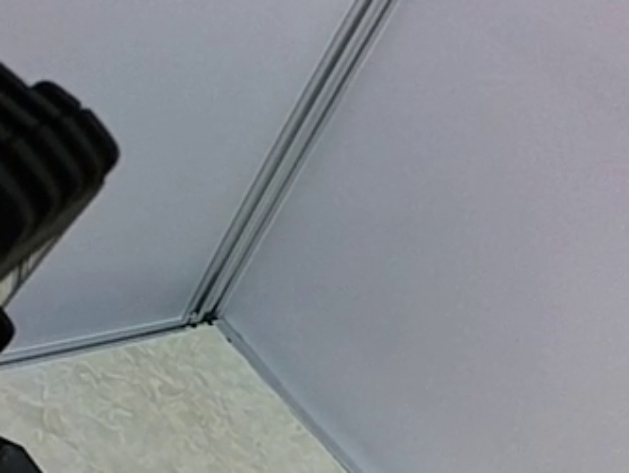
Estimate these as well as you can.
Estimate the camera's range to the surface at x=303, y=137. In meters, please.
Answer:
It's 0.750 m away.
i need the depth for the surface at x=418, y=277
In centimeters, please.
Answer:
69.0 cm.
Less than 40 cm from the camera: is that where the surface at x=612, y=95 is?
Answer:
nope
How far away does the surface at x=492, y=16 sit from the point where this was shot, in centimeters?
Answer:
Maybe 62.4 cm.
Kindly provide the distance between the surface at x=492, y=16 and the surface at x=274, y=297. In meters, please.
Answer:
approx 0.424 m
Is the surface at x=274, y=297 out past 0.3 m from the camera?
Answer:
yep
